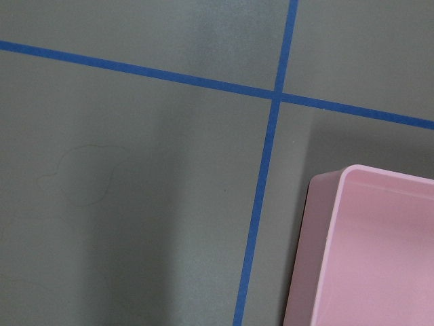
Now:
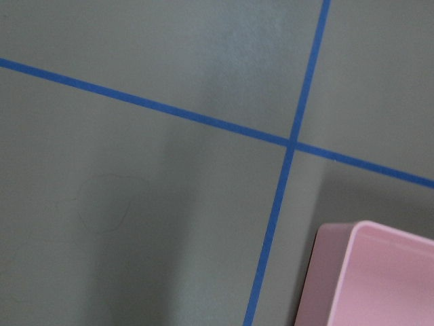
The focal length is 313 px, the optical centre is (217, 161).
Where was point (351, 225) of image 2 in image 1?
[340, 171]
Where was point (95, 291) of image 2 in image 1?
[89, 262]
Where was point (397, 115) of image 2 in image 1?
[386, 55]
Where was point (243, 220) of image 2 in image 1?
[232, 179]
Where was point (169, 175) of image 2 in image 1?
[152, 140]
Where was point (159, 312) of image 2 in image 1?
[156, 277]
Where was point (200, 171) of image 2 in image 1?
[183, 133]
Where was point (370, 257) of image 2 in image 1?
[365, 205]
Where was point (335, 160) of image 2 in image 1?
[323, 109]
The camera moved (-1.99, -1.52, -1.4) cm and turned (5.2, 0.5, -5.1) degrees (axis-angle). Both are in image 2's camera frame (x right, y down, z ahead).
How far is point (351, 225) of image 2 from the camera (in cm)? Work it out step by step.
In image 1: (340, 171)
Lens distortion: small
Without the rotation = (340, 171) rotated by (-5.2, -0.5, 5.1) degrees = (335, 210)
Shift in x = 335 - 351 = -16 px
Pixels from centre = 335 - 217 = 118 px
Depth = (focal length × move right - pixels from centre × move ahead) / shift = (313 × (-1.99) - 118 × (-1.4)) / (-16) = (-622.87 - (-165.2)) / (-16) = -457.67 / (-16) = 28.6 cm
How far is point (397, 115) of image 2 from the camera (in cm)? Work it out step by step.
In image 1: (386, 55)
Lens distortion: small
Without the rotation = (386, 55) rotated by (-5.2, -0.5, 5.1) degrees = (386, 101)
Shift in y = 101 - 115 = -14 px
Pixels from centre = 101 - 161 = -60 px
Depth = (focal length × move down - pixels from centre × move ahead) / shift = (313 × (-1.52) - (-60) × (-1.4)) / (-14) = (-475.76 - 84) / (-14) = -559.76 / (-14) = 40.0 cm
